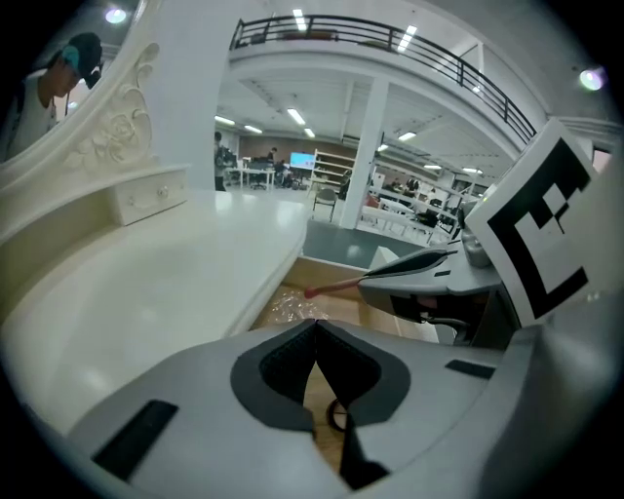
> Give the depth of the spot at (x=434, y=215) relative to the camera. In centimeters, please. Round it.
242 centimeters
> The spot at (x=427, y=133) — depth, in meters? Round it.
2.57 meters
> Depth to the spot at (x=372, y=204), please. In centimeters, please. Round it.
312 centimeters
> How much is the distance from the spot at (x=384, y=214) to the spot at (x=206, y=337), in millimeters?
3130 millimeters
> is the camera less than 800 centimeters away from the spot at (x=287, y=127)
yes
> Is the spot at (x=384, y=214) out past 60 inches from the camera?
yes
